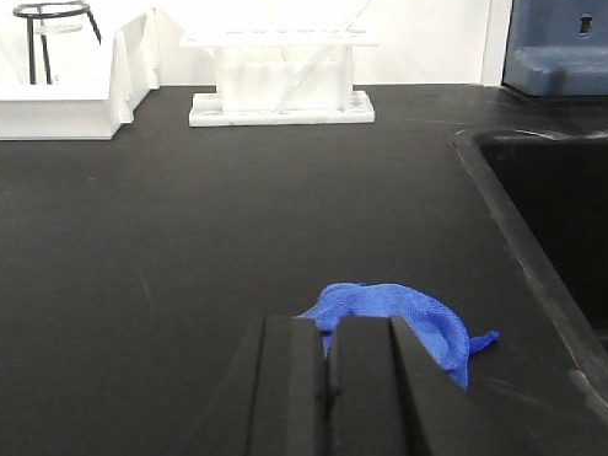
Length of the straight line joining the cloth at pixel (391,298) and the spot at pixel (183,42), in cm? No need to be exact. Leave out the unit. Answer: 45
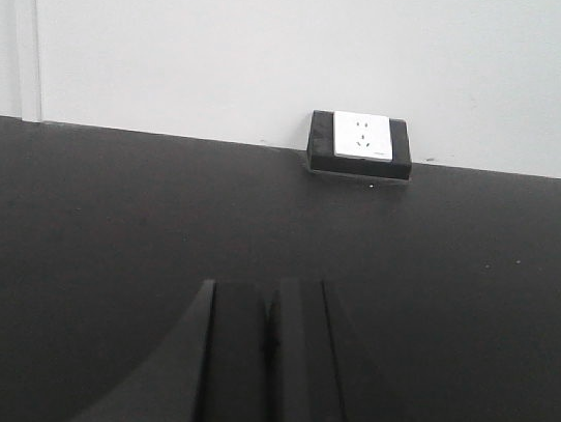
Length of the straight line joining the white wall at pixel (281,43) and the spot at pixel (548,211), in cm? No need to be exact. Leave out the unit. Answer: 44
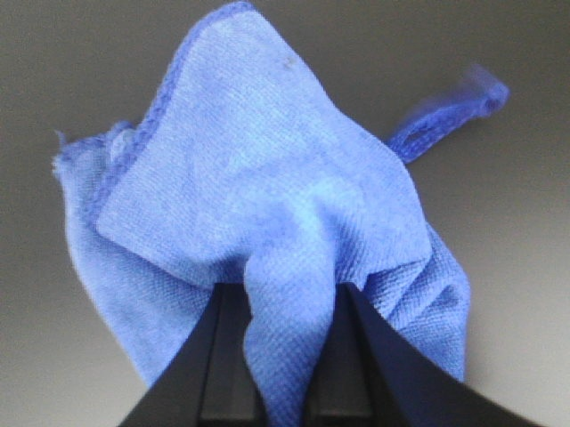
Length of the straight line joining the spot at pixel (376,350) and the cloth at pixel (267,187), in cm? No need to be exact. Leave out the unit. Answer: 5
